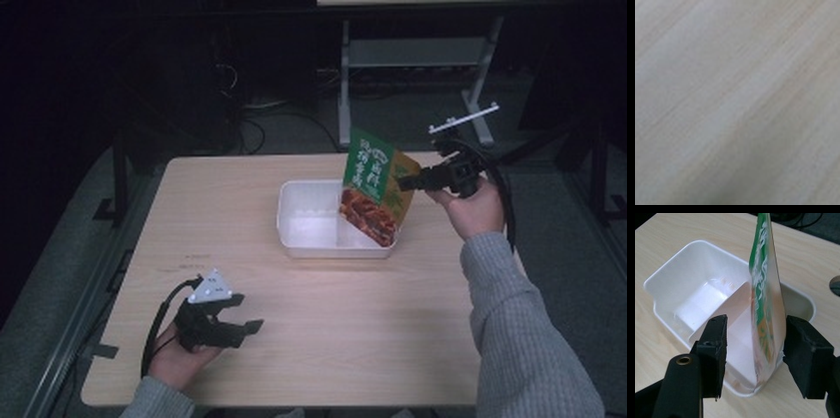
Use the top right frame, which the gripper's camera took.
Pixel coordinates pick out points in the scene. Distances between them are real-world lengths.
How far from the spot at pixel column 815, row 28 is the spot at pixel column 732, row 38? Roughly is fine.
Answer:
roughly 36mm
If you measured from the camera, would the spot at pixel column 722, row 168 or the spot at pixel column 732, row 38 be closer?
Answer:
the spot at pixel column 722, row 168
Quick one: the spot at pixel column 711, row 160 nearer the lens than the spot at pixel column 815, row 28? True or false?
Answer:
true
So how far away from us is the spot at pixel column 703, row 127 in this picture? Roughly is fine.
Answer:
roughly 159mm
what is distance of the spot at pixel column 726, row 204 to the camera
Roughly is fine.
Answer:
roughly 149mm
